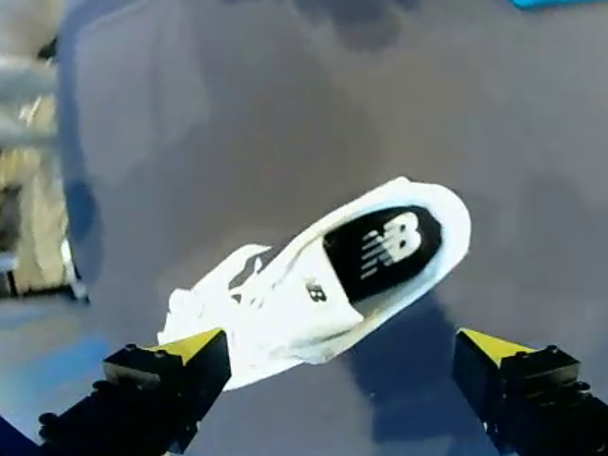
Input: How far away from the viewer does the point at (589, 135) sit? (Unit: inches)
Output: around 8.9 in
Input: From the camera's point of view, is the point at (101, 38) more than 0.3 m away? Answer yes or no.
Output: yes
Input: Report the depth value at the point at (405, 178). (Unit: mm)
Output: around 267 mm
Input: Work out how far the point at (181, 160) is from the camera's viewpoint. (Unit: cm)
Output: around 31.4 cm
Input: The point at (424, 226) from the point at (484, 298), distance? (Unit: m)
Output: around 0.107 m
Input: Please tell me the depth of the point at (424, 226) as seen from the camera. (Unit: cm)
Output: around 22.2 cm
